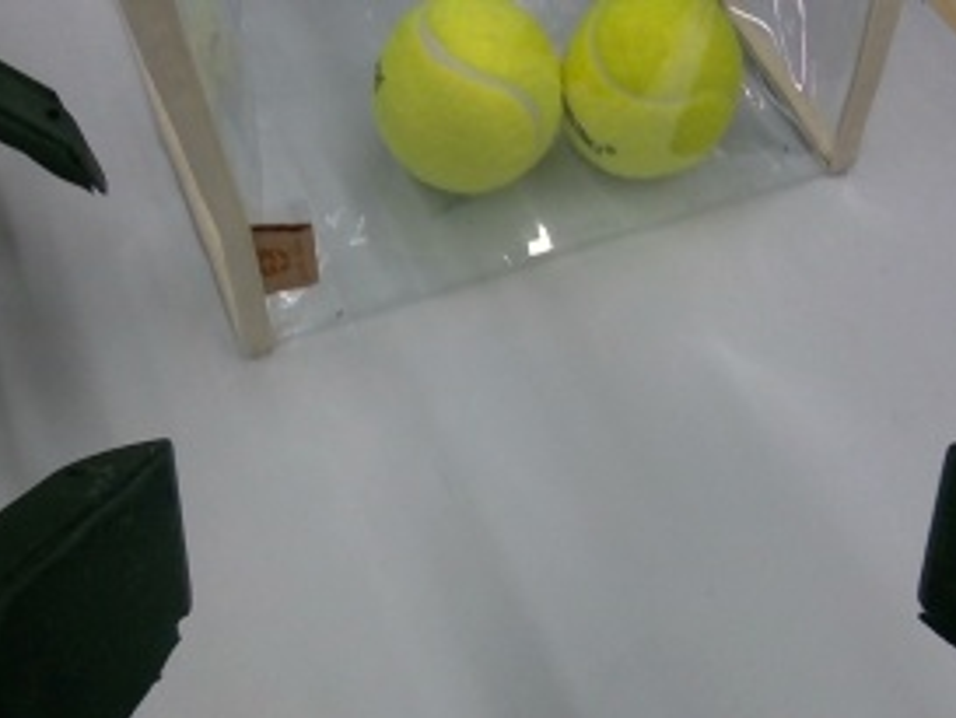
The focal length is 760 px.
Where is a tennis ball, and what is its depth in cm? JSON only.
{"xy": [467, 99], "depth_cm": 24.5}
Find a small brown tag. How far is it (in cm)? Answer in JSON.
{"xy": [281, 239], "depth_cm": 21.9}
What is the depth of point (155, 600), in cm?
7.8
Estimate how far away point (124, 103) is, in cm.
30.5
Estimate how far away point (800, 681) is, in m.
0.230
